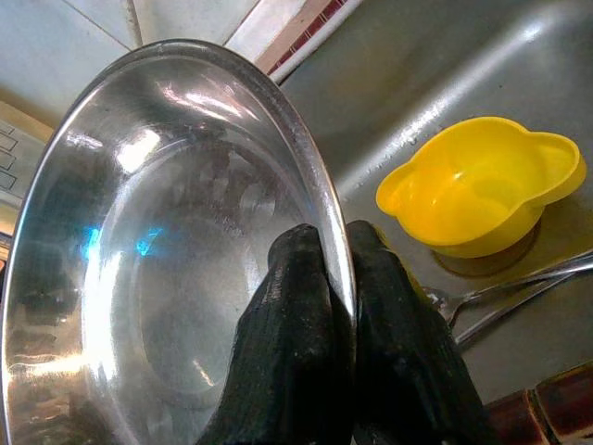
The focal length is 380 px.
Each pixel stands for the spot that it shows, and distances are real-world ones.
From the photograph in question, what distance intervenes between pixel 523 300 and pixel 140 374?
0.790 ft

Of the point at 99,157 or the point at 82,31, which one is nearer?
the point at 99,157

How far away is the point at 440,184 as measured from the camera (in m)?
0.318

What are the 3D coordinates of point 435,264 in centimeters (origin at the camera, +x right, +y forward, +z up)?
(11.9, 31.3, -3.9)

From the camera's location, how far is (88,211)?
0.186 meters

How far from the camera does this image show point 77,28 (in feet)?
1.244

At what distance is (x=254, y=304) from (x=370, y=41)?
321mm

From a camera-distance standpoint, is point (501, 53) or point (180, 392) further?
point (501, 53)

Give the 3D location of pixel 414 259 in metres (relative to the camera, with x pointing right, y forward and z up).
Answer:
(0.106, 0.328, -0.036)

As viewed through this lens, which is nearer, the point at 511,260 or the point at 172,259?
the point at 172,259

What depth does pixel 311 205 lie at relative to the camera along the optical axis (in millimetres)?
79

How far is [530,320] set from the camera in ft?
0.795

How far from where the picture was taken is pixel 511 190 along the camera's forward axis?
274 millimetres

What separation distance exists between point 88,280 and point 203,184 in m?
0.088

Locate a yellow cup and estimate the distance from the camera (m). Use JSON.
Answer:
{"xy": [476, 194], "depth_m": 0.296}

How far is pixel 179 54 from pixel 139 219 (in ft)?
0.301

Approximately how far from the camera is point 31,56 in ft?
1.286

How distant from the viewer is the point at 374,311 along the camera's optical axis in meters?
0.064
